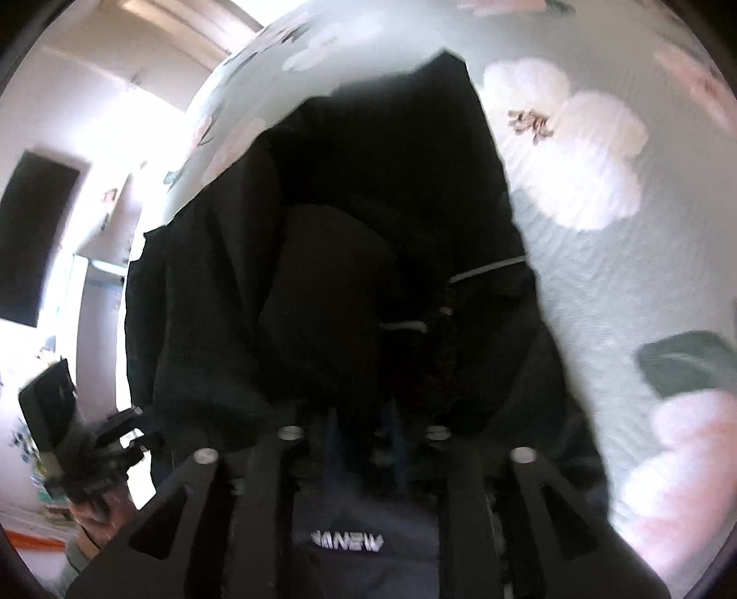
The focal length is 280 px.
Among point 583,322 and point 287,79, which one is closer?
point 583,322

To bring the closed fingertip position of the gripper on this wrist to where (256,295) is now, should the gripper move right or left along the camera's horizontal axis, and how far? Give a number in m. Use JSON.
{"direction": "left", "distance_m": 0.056}

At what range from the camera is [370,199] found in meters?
0.157

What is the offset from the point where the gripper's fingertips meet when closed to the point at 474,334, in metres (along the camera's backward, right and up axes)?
(-0.011, 0.054, 0.022)

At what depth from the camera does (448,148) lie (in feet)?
0.448

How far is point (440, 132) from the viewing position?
136 mm

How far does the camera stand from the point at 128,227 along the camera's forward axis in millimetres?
1258

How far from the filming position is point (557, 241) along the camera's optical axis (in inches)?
5.60

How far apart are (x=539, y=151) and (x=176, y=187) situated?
23.74 inches

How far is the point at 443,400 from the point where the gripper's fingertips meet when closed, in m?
0.039

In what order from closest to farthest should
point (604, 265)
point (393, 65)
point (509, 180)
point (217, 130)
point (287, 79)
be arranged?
1. point (604, 265)
2. point (509, 180)
3. point (393, 65)
4. point (287, 79)
5. point (217, 130)

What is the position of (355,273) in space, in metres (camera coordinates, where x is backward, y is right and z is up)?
(-0.129, -0.005, 0.016)

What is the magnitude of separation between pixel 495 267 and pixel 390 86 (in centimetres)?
12.7

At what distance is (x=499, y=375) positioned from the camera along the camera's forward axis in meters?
0.130

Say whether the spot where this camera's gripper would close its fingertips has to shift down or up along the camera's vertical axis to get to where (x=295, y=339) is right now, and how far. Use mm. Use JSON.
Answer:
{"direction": "up", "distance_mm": 22}

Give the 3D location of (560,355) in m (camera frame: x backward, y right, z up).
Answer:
(-0.131, 0.108, -0.027)

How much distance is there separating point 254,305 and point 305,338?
34 millimetres

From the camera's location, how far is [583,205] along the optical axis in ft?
0.443

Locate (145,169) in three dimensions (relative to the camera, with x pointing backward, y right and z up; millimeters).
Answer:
(-1329, -1523, 948)

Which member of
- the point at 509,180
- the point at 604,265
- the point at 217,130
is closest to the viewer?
the point at 604,265

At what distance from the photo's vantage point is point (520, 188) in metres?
0.158

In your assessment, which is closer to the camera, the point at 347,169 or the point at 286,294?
the point at 286,294

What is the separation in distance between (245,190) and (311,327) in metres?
0.083

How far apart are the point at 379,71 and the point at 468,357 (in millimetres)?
317

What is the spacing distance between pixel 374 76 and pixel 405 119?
18.4 cm

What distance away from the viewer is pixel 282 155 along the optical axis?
14.8 cm
